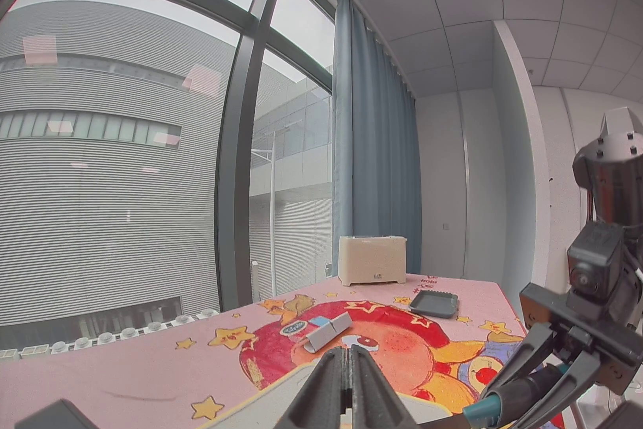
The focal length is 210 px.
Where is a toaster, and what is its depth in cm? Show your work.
Location: (371, 259)
Edges: (338, 261), (405, 260)
Apparent size = √((405 − 338)² + (261 − 260)²) = 67 px
Real size ≈ 23.7 cm
Distance from the camera = focal length × real size ÷ apparent size = 210 × 23.7 ÷ 67 = 74.3 cm
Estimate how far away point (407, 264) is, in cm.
243.0
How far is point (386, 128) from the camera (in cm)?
169.7
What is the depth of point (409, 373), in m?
0.246
